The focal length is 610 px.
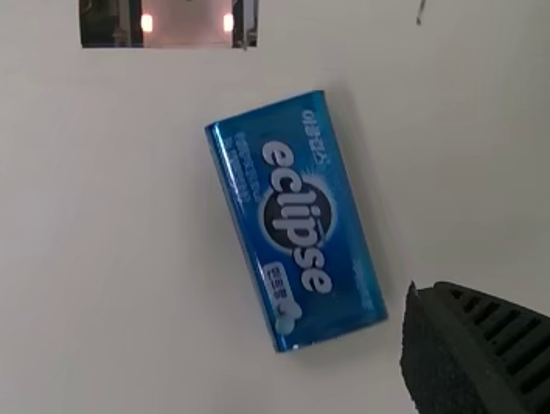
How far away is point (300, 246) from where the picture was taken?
0.622 ft

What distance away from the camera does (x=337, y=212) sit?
7.48 inches

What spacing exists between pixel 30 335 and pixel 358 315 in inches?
4.39

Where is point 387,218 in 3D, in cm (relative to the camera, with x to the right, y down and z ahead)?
(3.7, 0.4, 20.7)

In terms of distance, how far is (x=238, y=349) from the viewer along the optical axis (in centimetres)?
20.8

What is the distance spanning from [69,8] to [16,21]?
1.7cm

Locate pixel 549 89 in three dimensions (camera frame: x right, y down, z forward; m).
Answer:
(0.088, -0.038, 0.206)

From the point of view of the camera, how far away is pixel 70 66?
0.197 metres

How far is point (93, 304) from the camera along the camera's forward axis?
203 mm

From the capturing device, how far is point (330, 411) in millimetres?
211

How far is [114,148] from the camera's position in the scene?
0.200 metres

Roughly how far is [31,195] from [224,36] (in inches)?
3.21

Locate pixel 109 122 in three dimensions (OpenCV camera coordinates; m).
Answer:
(-0.054, -0.027, 0.199)

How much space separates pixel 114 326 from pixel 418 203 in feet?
0.364

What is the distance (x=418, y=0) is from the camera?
202mm

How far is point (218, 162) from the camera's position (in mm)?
190

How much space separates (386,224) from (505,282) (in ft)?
0.152

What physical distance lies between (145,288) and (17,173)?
57 mm
